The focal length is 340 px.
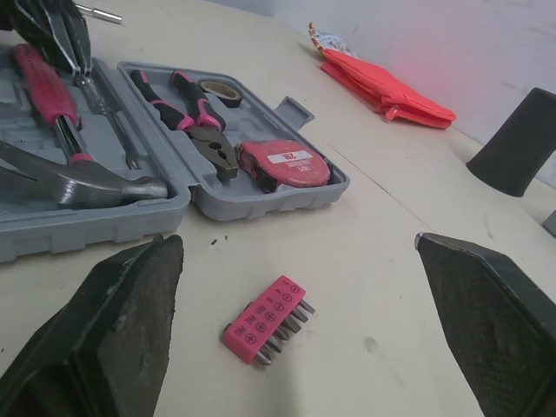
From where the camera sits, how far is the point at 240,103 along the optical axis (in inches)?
12.83

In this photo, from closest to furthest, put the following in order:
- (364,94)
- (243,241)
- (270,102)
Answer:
(243,241) → (270,102) → (364,94)

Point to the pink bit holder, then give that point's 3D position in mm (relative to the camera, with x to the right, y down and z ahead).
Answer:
(265, 320), at (-5, 49, 149)

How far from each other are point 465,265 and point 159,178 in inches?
6.31

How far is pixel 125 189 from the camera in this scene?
0.549ft

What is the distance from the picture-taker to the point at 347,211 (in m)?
0.263

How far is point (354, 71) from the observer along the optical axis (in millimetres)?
593

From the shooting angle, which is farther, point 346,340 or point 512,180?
point 512,180

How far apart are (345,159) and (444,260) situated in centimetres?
26.9

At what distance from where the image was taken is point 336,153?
0.350 metres

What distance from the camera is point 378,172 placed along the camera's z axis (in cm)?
34.9

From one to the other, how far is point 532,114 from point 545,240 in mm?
170

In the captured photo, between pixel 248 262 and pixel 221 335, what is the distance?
4.7cm

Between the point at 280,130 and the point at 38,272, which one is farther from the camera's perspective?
the point at 280,130

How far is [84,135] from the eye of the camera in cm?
19.6

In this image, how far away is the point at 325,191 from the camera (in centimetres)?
23.6

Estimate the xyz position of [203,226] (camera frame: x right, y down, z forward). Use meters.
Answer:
(-0.041, 0.010, 0.192)

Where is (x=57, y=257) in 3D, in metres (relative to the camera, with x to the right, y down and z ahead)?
(-0.094, 0.021, 0.145)
